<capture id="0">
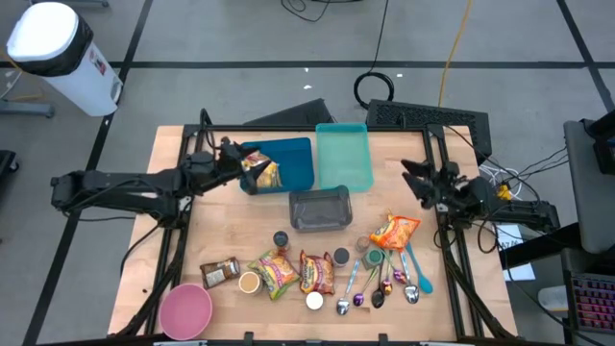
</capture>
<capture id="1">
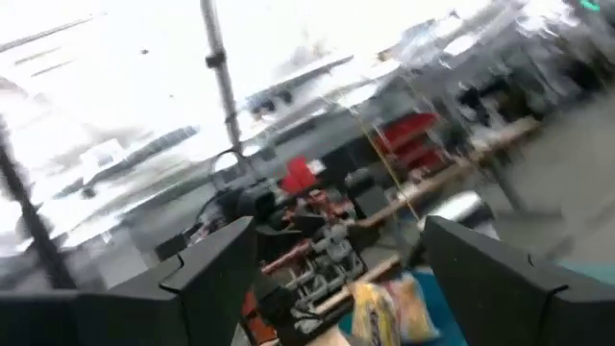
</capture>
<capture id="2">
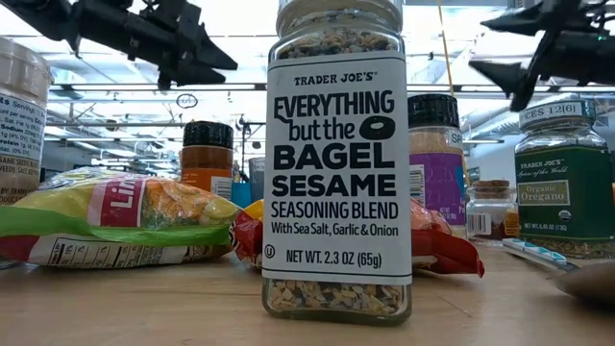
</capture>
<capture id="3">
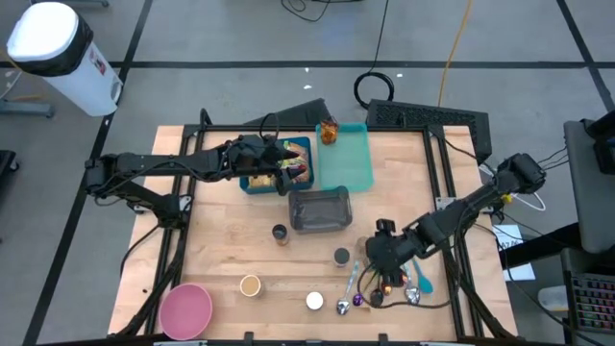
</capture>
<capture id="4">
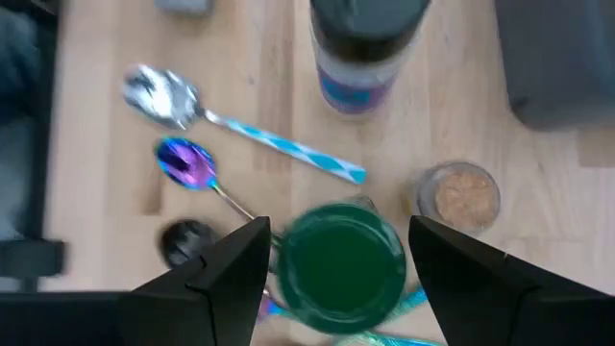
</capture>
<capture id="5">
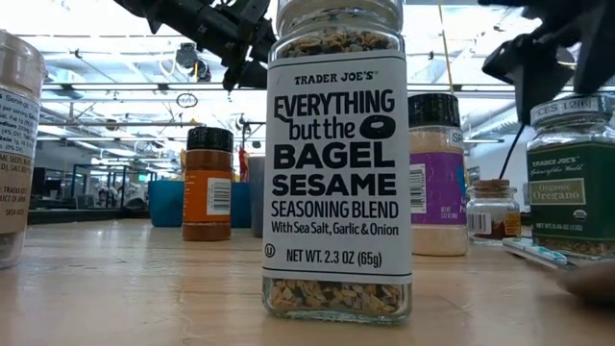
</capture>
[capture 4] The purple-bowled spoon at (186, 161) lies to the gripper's left.
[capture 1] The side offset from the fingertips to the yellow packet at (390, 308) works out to 4.4 inches right.
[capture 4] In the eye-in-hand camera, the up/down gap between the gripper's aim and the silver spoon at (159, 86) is 1.5 inches up.
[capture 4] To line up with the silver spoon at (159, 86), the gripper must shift left.
